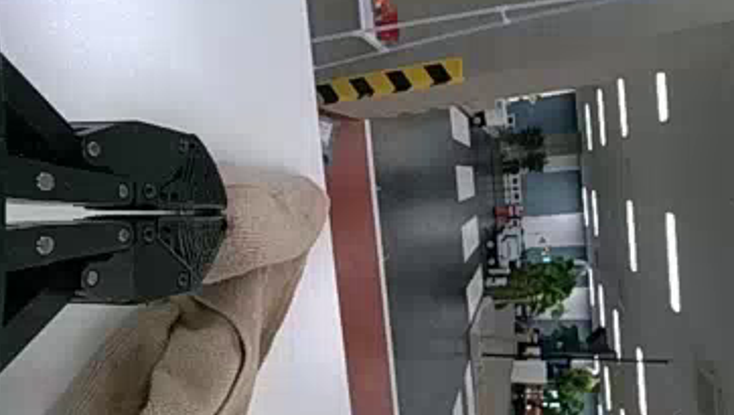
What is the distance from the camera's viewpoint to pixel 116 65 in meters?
0.298

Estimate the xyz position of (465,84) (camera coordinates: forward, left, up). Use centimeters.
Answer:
(215.4, -48.3, 60.6)

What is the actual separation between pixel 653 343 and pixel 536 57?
6779 millimetres

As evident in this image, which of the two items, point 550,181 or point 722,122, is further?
point 550,181

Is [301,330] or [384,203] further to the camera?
[384,203]

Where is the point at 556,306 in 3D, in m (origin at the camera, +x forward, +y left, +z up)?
(8.486, -3.712, -1.949)

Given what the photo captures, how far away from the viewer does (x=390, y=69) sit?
2078 millimetres

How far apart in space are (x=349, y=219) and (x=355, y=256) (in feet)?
0.779

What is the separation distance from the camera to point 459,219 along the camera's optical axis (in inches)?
257.32

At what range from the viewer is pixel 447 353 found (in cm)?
499.7

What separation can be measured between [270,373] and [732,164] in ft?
15.295

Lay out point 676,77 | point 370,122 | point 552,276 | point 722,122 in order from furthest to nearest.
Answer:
point 552,276 > point 676,77 > point 722,122 > point 370,122

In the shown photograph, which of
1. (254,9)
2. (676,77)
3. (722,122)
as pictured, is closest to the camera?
(254,9)

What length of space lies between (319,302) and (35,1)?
0.388 m

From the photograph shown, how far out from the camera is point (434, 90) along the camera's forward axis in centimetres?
223.7

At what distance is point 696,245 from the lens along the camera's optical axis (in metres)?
4.703

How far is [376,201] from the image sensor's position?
3.194 m

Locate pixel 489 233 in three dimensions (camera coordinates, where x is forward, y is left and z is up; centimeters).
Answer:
(1009.5, -283.5, -61.3)

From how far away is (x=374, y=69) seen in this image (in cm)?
210.5

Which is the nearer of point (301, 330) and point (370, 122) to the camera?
point (301, 330)

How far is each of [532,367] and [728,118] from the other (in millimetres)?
9362

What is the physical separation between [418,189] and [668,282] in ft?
13.298

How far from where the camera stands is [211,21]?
391mm
